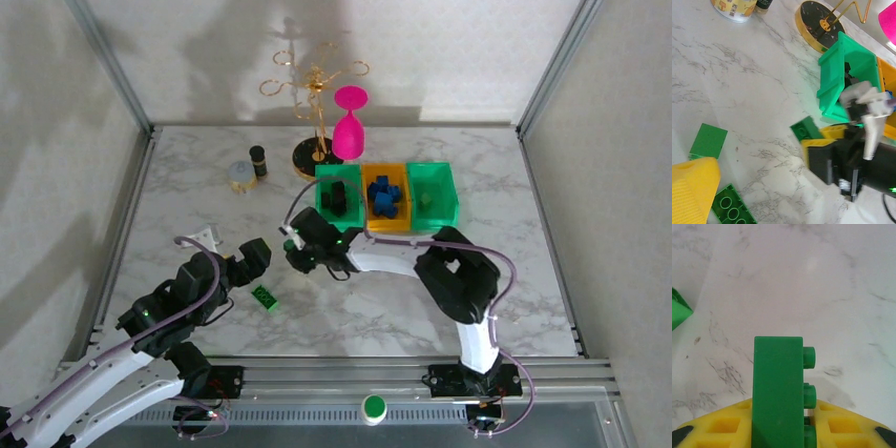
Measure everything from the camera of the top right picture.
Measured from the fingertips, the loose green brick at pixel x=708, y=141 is 17.3 cm away.
